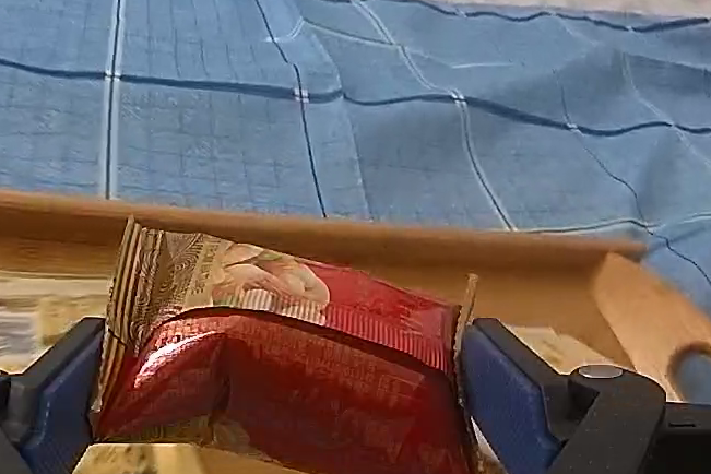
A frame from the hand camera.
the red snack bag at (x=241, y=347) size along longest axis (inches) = 2.4
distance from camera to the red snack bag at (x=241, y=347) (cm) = 13.2
